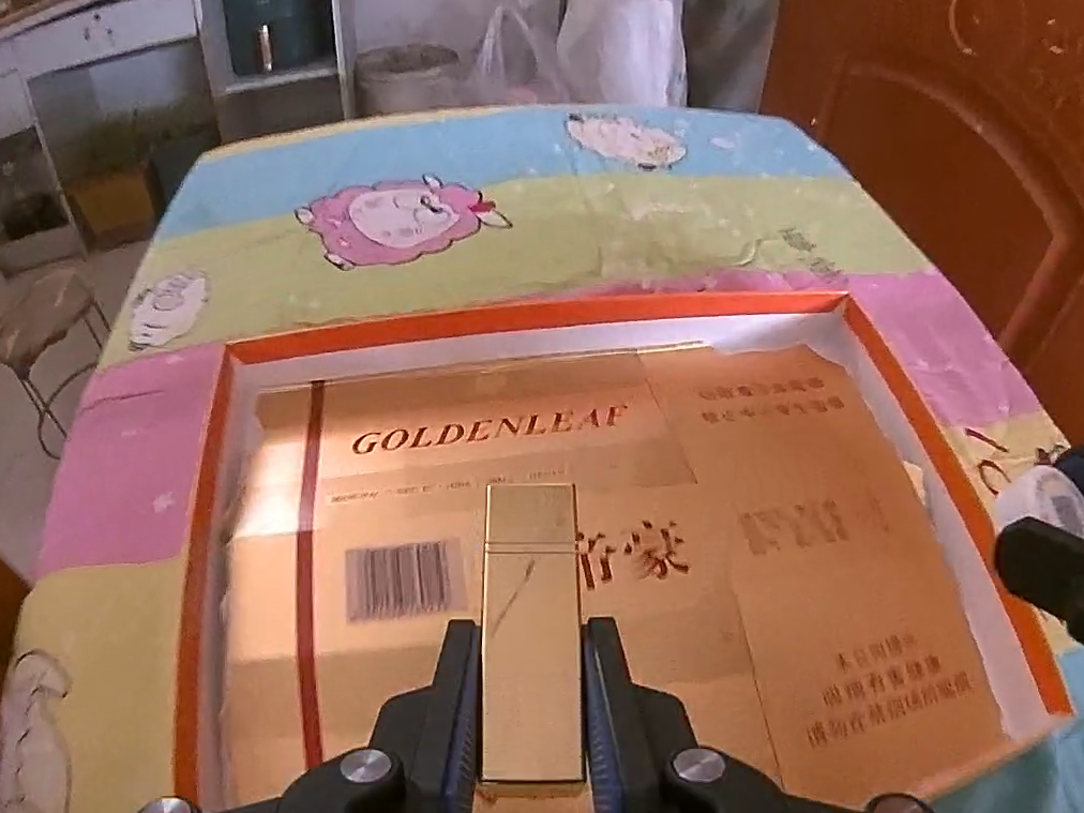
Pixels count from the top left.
To reach the shallow orange-rimmed cardboard tray seen at [199, 535], the cartoon-sheep cloth seen at [499, 193] would have to move horizontally in the image, toward the left.
The shallow orange-rimmed cardboard tray seen at [199, 535] is the target; the vertical direction the cartoon-sheep cloth seen at [499, 193] needs to travel in the image is down.
the depth move for the shallow orange-rimmed cardboard tray seen at [199, 535] to reach the gold rectangular box seen at [527, 620], relative to the camera, is closer
In this photo, the way the shallow orange-rimmed cardboard tray seen at [199, 535] must go, left or right, to reach the gold rectangular box seen at [527, 620] is right.
In image terms, the vertical direction the cartoon-sheep cloth seen at [499, 193] must move to reach the gold rectangular box seen at [527, 620] is down.
